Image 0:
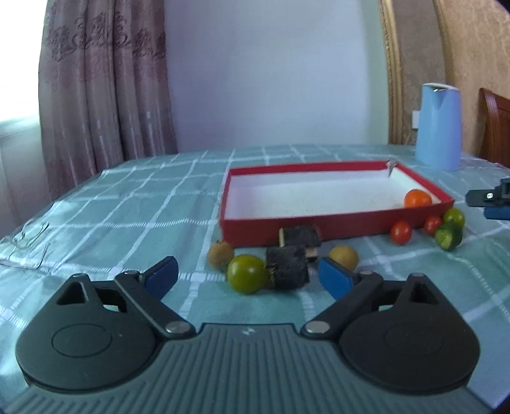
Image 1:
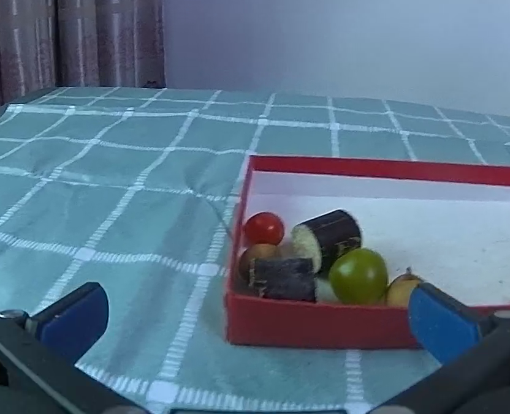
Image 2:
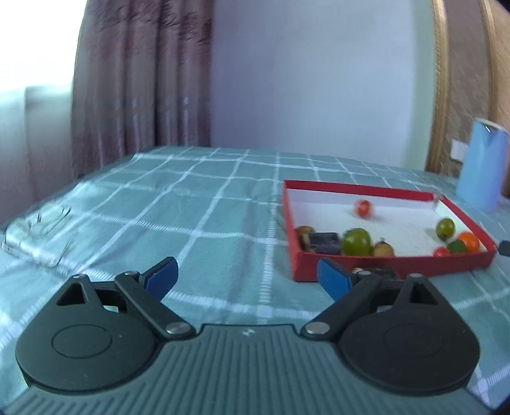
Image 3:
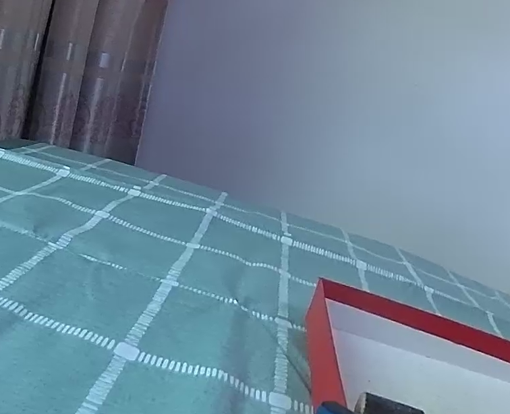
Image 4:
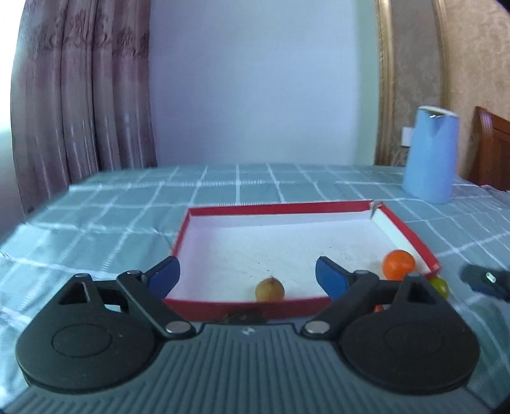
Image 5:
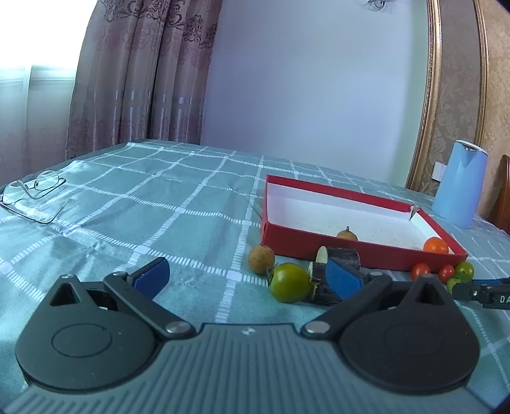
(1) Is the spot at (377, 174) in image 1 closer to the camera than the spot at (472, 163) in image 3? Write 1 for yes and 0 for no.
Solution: 1
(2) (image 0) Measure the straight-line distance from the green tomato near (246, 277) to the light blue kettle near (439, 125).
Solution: 60.7 cm
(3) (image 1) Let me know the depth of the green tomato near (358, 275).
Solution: 24.0 cm
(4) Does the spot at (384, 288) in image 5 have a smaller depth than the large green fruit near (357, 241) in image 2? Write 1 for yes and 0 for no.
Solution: 1
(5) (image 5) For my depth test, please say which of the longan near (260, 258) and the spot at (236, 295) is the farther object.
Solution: the longan near (260, 258)
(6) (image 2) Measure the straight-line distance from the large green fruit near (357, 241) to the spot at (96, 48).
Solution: 99.8 cm
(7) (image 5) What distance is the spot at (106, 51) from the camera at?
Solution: 65.7 cm
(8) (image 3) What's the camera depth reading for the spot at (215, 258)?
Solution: 43.1 cm
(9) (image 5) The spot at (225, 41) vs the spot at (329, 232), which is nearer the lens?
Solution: the spot at (329, 232)
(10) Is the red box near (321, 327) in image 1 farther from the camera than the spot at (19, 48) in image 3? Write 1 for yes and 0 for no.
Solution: 0
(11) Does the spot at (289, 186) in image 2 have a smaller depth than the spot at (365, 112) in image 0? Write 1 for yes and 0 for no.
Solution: 1
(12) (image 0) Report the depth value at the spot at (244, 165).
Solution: 53.5 cm
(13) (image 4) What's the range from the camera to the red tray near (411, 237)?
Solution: 27.1 cm
